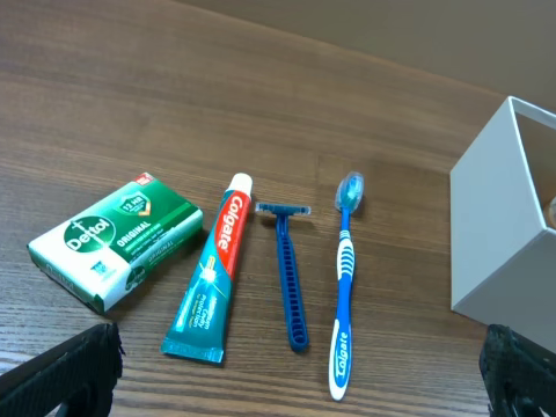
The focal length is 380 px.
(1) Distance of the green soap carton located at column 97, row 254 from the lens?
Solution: 21.3 centimetres
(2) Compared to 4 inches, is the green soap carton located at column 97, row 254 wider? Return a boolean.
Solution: False
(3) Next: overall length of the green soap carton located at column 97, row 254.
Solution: 8.6 centimetres
